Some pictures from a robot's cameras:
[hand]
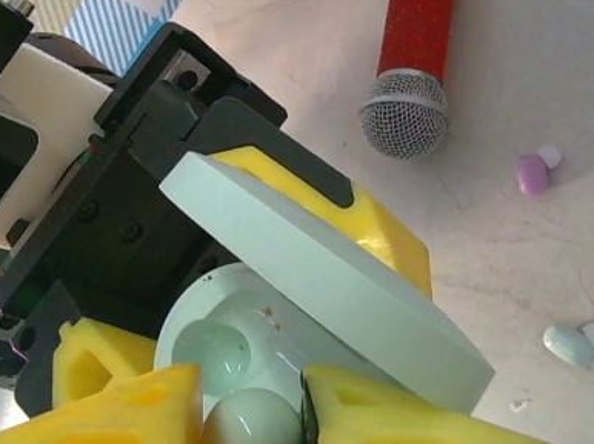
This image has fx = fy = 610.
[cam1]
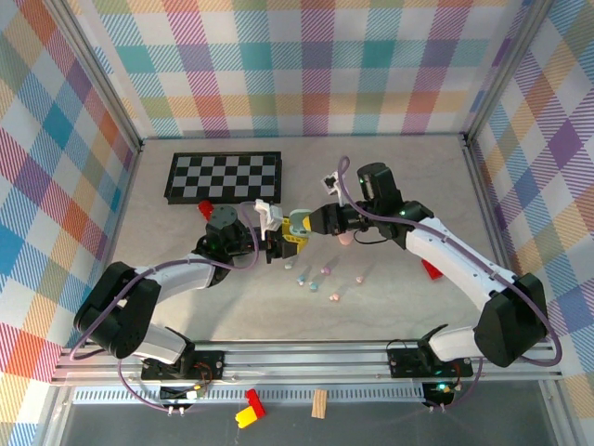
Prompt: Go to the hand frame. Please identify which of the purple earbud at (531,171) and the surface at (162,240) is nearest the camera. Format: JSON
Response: {"answer": "surface at (162,240)"}

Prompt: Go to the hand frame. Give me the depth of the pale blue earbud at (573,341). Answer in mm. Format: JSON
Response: {"answer_mm": 284}

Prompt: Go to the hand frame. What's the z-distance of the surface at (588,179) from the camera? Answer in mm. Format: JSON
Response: {"answer_mm": 306}

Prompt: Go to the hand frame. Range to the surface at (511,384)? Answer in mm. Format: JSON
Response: {"answer_mm": 309}

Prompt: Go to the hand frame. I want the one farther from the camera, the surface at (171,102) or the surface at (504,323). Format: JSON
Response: {"answer": "surface at (504,323)"}

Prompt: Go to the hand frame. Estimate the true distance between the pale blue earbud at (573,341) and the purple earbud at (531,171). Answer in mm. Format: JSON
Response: {"answer_mm": 83}

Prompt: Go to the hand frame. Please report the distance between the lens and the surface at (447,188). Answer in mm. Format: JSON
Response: {"answer_mm": 358}

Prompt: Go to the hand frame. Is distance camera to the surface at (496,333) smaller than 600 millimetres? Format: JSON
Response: {"answer": true}

